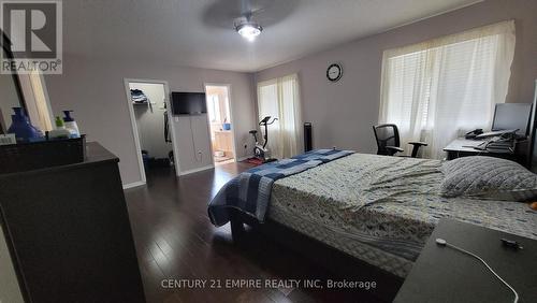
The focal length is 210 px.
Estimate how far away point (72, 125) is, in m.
1.29
